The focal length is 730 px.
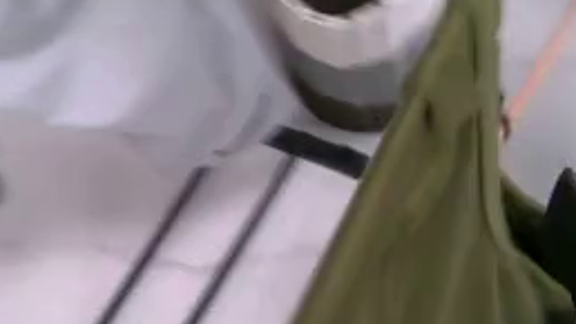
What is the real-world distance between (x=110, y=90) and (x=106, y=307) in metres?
0.585

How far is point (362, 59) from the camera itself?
3.242 feet

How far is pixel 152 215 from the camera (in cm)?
131.4

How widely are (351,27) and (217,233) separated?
0.522m

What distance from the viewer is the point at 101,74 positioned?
768 millimetres

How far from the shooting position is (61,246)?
1318 mm

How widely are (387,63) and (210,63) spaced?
0.303 meters

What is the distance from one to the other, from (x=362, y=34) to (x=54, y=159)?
756 millimetres

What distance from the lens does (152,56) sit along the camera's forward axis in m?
0.750

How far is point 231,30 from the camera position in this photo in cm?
83.1

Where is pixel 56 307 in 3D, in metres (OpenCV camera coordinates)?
(-0.415, 0.262, 1.261)

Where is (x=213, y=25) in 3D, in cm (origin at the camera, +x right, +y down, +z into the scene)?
(-8.1, -14.6, 79.3)

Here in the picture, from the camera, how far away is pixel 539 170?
1.206 meters

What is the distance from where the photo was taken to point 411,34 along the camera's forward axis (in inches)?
39.05

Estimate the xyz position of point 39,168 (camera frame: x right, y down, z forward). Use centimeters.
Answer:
(-49.4, 1.3, 140.6)

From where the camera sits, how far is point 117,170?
1373mm
